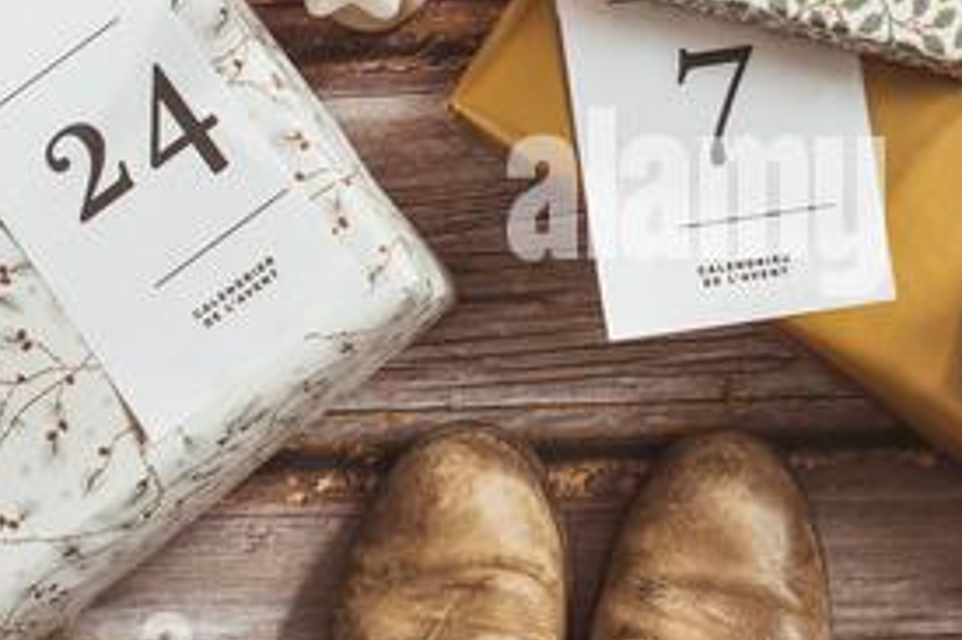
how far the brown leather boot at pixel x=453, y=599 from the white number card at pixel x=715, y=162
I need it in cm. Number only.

22

